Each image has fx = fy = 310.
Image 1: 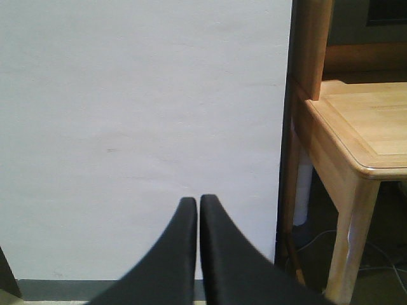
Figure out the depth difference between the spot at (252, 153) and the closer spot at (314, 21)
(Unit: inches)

4.5 in.

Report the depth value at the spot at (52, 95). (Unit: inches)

30.2 in.

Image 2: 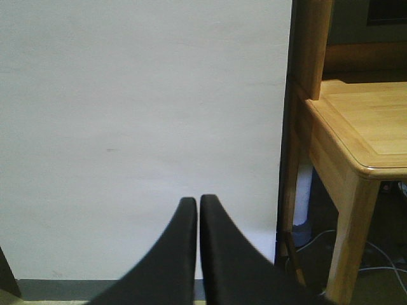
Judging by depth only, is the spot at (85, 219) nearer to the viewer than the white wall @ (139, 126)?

No.

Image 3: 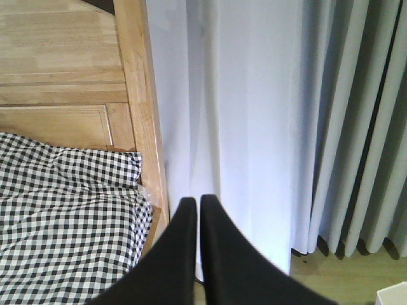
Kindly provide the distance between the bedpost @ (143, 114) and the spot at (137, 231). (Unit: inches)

11.3 in.

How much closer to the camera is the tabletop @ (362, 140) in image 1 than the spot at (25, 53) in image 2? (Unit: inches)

5.6 in.

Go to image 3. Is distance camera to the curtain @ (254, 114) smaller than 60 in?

Yes.

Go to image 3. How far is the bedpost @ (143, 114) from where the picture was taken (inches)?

31.6 in.

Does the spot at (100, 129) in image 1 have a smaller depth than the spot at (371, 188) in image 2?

No.

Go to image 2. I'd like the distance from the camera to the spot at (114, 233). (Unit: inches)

38.8 in.

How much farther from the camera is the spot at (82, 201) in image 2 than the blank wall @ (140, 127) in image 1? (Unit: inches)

4.9 in.

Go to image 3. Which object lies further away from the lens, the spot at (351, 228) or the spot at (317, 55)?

The spot at (351, 228).

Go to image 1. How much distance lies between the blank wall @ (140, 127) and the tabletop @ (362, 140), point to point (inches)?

19.6 in.

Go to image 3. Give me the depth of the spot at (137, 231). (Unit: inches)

29.8 in.

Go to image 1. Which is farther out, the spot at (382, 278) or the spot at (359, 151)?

The spot at (382, 278).

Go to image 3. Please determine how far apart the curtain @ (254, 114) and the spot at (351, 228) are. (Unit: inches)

24.6 in.

